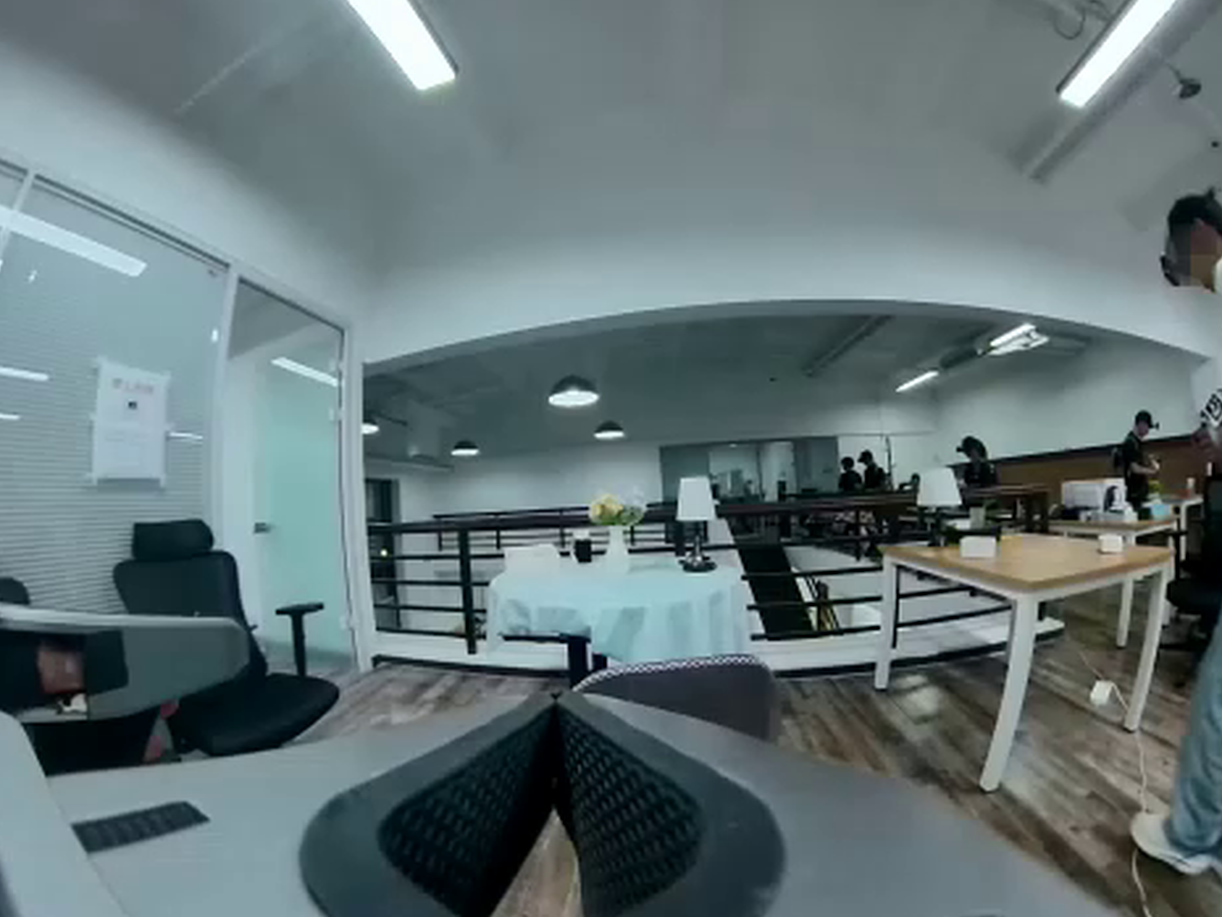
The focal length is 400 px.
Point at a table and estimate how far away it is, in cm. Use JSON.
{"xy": [626, 597], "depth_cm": 120.4}
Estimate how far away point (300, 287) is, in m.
1.98
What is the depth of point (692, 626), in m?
1.13
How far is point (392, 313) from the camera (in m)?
2.58
